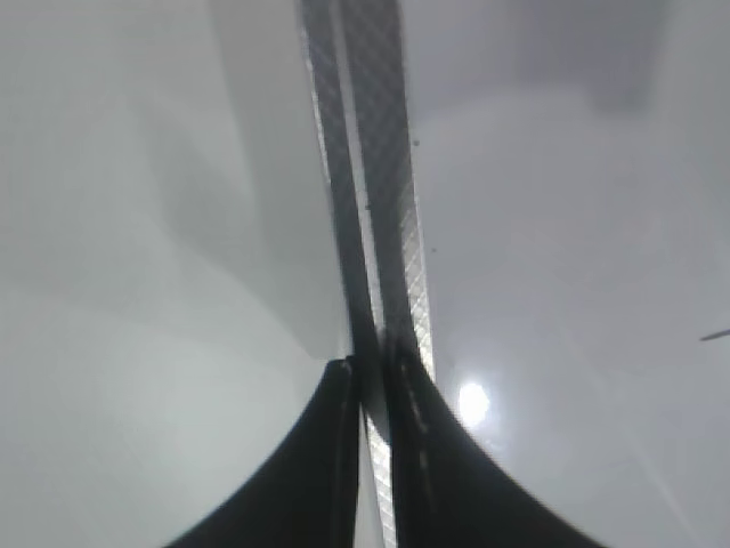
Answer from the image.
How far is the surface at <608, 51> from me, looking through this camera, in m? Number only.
0.102
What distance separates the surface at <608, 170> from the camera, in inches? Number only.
4.4
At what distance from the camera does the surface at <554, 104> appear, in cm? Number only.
10.6
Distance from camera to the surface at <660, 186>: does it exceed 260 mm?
No.
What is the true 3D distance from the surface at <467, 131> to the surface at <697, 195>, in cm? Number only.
5.0
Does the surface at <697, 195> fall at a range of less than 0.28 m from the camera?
Yes.
